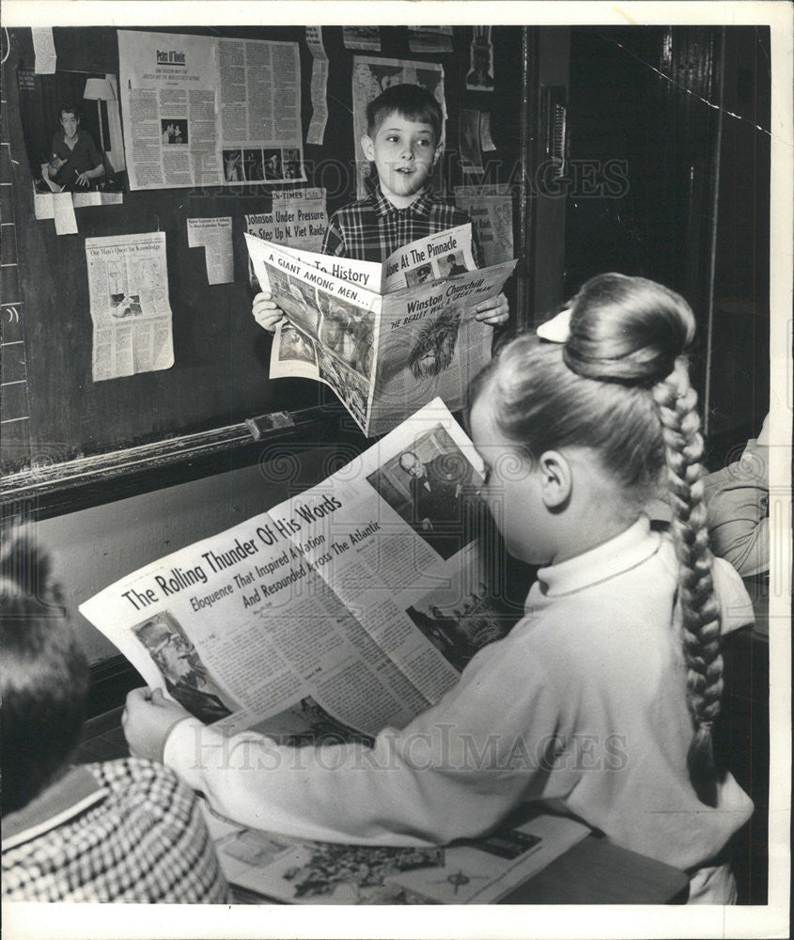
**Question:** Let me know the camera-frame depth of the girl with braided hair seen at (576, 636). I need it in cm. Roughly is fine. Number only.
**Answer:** 160

